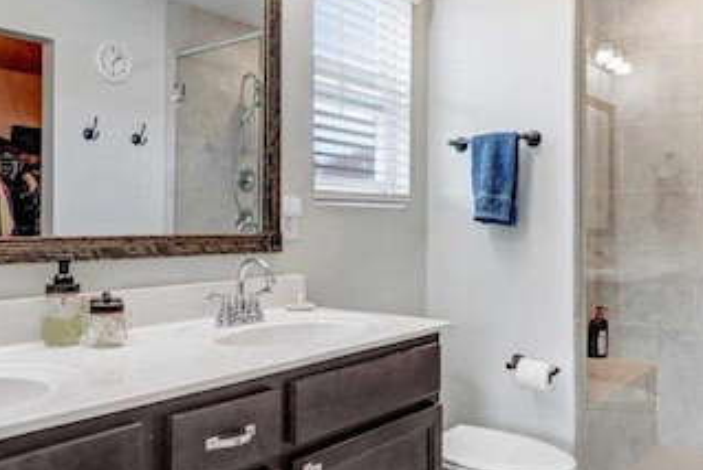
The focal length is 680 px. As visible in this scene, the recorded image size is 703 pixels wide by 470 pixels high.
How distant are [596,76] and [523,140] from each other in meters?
0.46

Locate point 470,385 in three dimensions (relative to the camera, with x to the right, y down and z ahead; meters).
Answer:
(0.48, 0.61, 2.77)

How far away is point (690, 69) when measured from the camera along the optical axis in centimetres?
280

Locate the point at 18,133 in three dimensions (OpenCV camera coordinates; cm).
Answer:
(-75, -23, 152)

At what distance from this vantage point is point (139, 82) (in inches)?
69.0

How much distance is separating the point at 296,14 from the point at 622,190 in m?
1.56

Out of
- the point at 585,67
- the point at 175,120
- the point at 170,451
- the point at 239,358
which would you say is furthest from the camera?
the point at 585,67

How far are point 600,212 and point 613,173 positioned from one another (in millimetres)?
190

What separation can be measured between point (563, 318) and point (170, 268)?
1462mm

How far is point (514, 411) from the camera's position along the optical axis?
2653 millimetres

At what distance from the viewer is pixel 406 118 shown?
108 inches

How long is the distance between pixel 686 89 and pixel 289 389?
7.34 feet

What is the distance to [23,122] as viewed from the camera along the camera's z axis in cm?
152

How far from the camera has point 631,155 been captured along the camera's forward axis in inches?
114

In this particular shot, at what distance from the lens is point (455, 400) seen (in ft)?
9.22

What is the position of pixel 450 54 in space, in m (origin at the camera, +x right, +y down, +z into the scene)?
(0.41, -0.75, 2.81)

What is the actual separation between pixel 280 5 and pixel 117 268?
39.2 inches

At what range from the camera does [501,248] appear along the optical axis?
268 centimetres

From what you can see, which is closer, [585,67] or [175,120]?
[175,120]

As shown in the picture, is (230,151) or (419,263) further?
(419,263)

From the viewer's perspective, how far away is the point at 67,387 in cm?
115

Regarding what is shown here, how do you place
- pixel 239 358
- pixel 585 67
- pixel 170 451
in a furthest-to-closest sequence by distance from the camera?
pixel 585 67, pixel 239 358, pixel 170 451

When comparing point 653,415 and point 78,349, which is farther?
point 653,415
